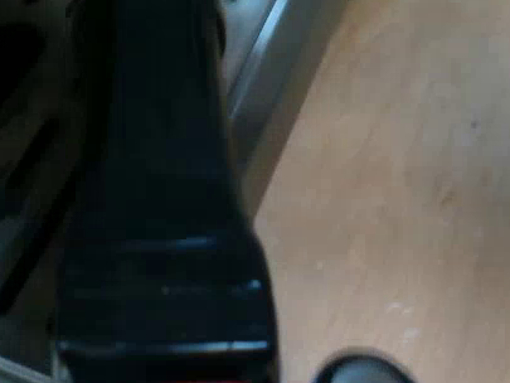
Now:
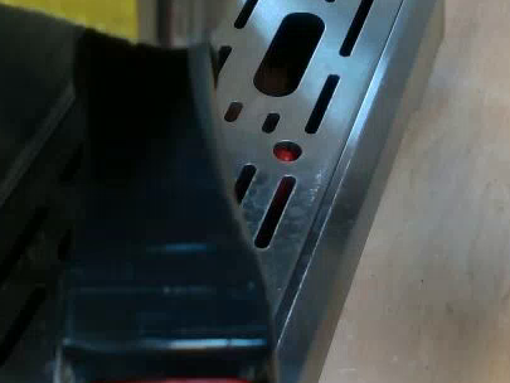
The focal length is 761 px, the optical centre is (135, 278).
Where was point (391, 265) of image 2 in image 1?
[321, 165]
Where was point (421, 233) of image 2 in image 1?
[356, 132]
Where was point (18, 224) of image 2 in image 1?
out of view
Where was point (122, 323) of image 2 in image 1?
moved
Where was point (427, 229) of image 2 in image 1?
[363, 128]
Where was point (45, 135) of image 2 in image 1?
out of view
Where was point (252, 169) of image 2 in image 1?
hidden
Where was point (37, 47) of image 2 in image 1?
out of view
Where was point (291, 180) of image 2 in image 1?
hidden
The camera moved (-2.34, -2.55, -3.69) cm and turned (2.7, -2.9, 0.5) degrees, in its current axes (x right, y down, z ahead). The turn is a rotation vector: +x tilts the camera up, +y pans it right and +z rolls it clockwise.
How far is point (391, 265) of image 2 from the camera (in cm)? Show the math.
Match in image 1: (321, 165)
Lens distortion: small
Corrected for the turn = (321, 165) rotated by (-2.7, 2.9, -0.5) degrees = (360, 198)
Disparity in y = 198 - 265 = -67 px
Pixels from centre = 198 - 278 = -80 px
Depth = (focal length × move down - pixels from centre × move ahead) / disparity = (761 × (-2.55) - (-80) × (-3.69)) / (-67) = (-1940.55 - 295.2) / (-67) = -2235.75 / (-67) = 33.4 cm
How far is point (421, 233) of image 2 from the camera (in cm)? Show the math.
Match in image 1: (356, 132)
Lens distortion: small
Corrected for the turn = (356, 132) rotated by (-2.7, 2.9, -0.5) degrees = (395, 165)
Disparity in y = 165 - 233 = -68 px
Pixels from centre = 165 - 278 = -113 px
Depth = (focal length × move down - pixels from centre × move ahead) / disparity = (761 × (-2.55) - (-113) × (-3.69)) / (-68) = (-1940.55 - 416.97) / (-68) = -2357.52 / (-68) = 34.7 cm
